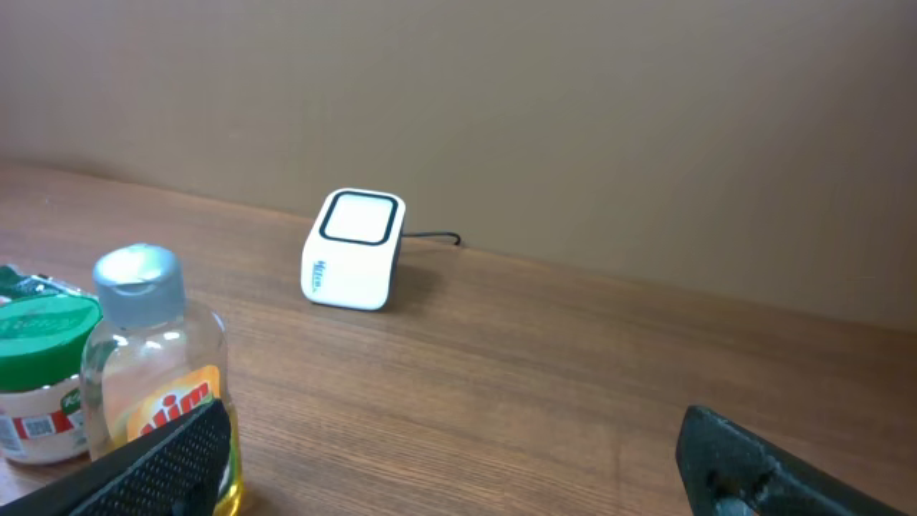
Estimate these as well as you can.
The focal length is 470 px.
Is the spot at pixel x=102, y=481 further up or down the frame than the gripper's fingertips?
Down.
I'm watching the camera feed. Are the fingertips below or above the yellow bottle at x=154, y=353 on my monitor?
Below.
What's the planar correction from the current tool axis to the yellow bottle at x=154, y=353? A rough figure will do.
128 mm to the left, then 48 mm down.
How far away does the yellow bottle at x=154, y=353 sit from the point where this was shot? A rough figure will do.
196 mm.
